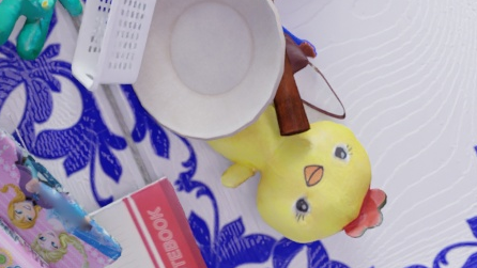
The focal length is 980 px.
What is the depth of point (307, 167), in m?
0.99
